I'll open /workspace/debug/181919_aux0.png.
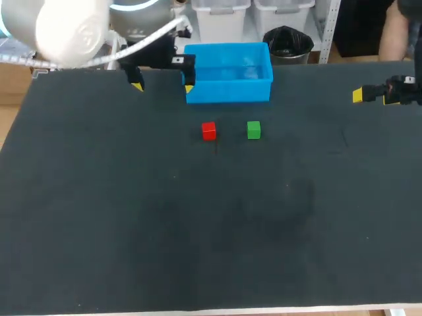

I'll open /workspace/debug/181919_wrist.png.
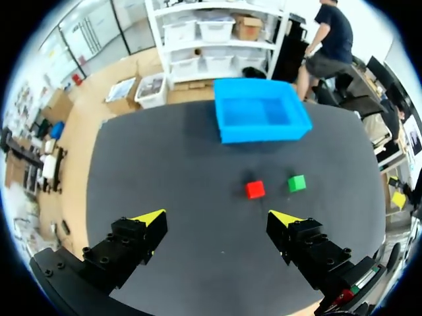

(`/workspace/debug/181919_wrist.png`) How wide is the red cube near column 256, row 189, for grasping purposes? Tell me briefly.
The red cube near column 256, row 189: about 3.6cm.
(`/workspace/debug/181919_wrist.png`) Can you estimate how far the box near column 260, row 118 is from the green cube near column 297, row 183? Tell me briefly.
Roughly 20.0cm.
